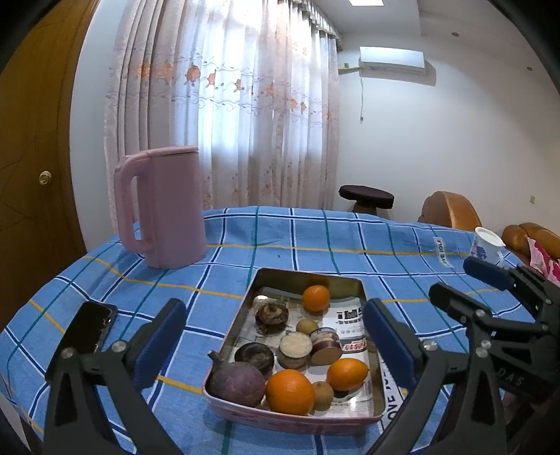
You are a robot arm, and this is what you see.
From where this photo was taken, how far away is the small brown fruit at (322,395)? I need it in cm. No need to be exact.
15 cm.
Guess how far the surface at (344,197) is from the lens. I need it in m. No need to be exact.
2.06 m.
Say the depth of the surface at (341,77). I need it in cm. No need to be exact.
203 cm.
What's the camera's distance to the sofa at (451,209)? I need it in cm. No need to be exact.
107 cm.
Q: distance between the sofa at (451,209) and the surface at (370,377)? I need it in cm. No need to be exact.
147 cm.
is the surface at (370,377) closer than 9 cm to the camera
No.
